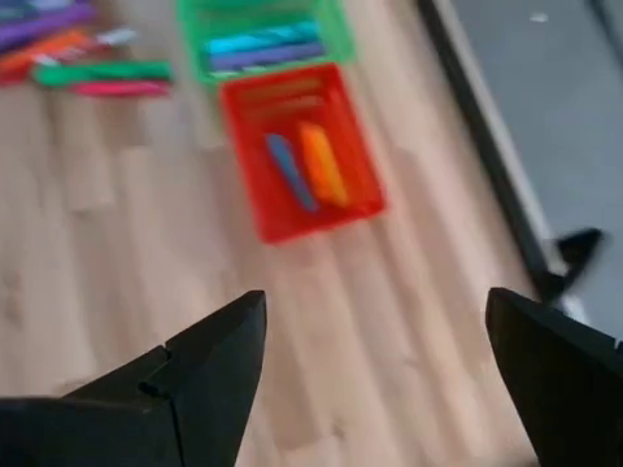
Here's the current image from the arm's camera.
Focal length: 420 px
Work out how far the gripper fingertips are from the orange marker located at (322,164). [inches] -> 12 in
